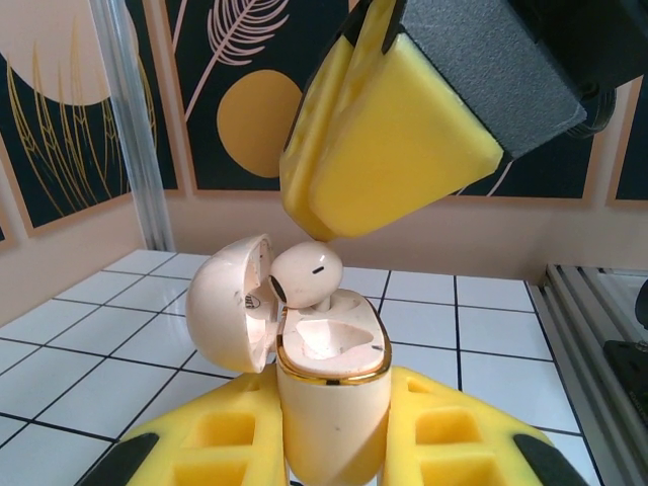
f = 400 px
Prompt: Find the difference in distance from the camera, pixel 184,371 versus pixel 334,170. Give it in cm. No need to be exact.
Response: 36

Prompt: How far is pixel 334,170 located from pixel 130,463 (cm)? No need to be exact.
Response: 6

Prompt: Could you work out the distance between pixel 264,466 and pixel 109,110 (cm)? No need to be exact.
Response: 79

